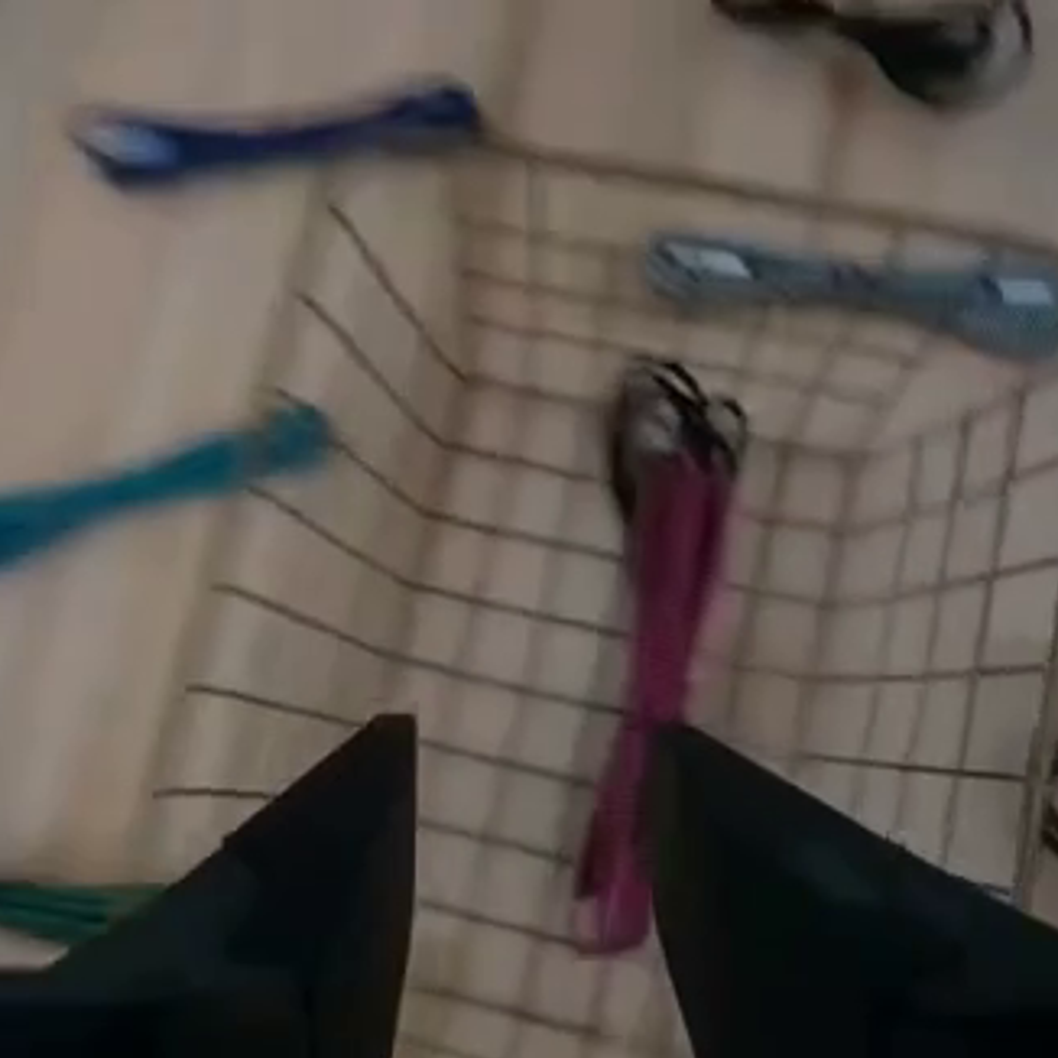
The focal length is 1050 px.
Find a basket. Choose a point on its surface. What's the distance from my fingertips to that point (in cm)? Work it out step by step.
Where the fingertips would meet: pixel (549, 777), depth ~ 11.0 cm
Basket: pixel (420, 572), depth ~ 41.1 cm
Ahead = object depth - fingertip depth = 41.1 - 11.0 = 30.1 cm
Right of the fingertips ~ -2.2 cm
Down from the fingertips ~ -2.7 cm
Distance = sqrt(ahead**2 + right**2 + down**2) = sqrt(30.1**2 + (-2.2)**2 + (-2.7)**2) = 30.3 cm
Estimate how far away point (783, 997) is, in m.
0.074
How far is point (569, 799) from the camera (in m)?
0.389
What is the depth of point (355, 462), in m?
0.420
